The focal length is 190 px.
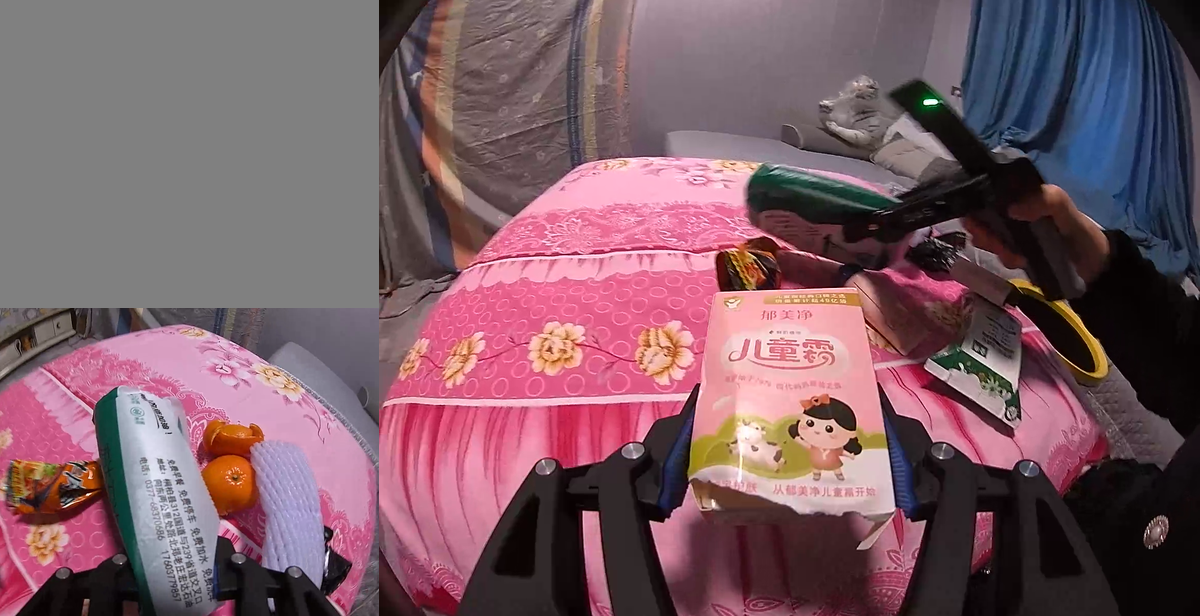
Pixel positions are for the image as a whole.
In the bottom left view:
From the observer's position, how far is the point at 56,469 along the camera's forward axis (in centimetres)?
13.3

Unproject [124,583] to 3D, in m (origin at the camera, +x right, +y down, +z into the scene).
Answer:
(-0.027, 0.051, 0.064)

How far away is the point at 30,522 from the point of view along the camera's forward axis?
129 millimetres

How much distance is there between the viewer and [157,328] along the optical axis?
1.414ft

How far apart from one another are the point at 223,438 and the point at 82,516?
0.156m

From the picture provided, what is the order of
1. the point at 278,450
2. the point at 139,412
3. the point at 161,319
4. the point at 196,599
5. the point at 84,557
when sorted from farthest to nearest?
the point at 161,319 > the point at 278,450 > the point at 84,557 > the point at 139,412 > the point at 196,599

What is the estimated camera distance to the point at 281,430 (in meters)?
0.265

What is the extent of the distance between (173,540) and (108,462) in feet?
0.161

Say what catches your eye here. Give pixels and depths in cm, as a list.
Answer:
- tissue pack (159, 501): 7.8 cm

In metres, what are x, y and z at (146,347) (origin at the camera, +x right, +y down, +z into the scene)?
(-0.087, -0.245, 0.341)

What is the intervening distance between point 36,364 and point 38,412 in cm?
203.1

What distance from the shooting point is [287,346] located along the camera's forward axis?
3.459 ft

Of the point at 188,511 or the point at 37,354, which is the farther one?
the point at 37,354

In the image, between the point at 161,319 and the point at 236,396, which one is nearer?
the point at 236,396

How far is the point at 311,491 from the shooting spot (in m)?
0.139

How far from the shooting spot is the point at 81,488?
14.2 centimetres

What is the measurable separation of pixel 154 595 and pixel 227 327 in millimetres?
1398

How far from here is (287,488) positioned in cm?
13.9
